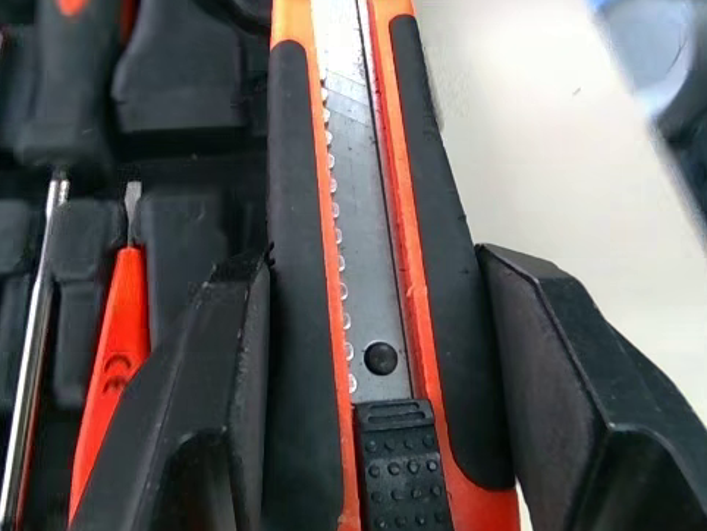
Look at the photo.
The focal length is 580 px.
[INFO] the surface at <219, 342> range from camera (m): 0.067
[INFO] the surface at <571, 411> range from camera (m): 0.063
[INFO] the surface at <415, 154> range from camera (m): 0.096
[INFO] the surface at <280, 229> range from camera (m): 0.089
[INFO] the surface at <150, 103> range from camera (m): 0.147
[INFO] the surface at <91, 374> range from camera (m): 0.125
[INFO] point-to-point distance the surface at <571, 411>–the surface at <219, 342> (m): 0.039
